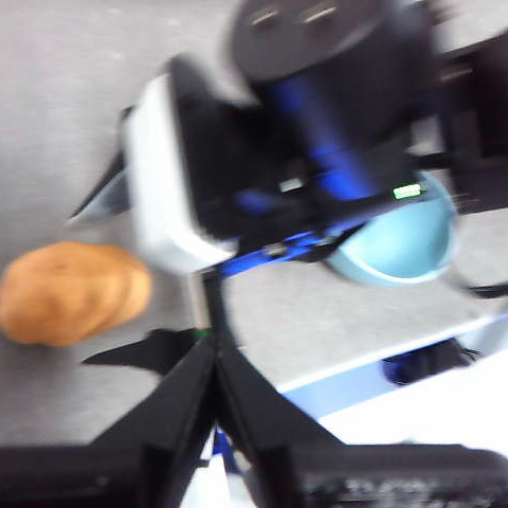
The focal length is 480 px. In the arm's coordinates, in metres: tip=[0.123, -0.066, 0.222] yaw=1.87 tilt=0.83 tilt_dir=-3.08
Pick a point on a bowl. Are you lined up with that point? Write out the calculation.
Bowl: at (402, 243)
Going straight down, the gripper lands at: (132, 437)
Gap right in the image ≈ 0.222 m
Gap up in the image ≈ 0.162 m
Image right, in the arm's axes = (cos(yaw), sin(yaw)) = (cos(1.87), sin(1.87)) = (-0.295, 0.956)
Image up, in the arm's axes = (-sin(yaw), cos(yaw)) = (-0.956, -0.295)
Move = gap right · image right + gap up · image up = 0.222 · (-0.295, 0.956) + 0.162 · (-0.956, -0.295) = (-0.220, 0.164) m
Goal = tip + move = (0.123, -0.066) + (-0.220, 0.164) = (-0.097, 0.098) m
Distance to move = √((-0.220)² + 0.164²) = 0.274 m
Lined up (within 0.02 m)? 0.274 ≥ 0.02, so no
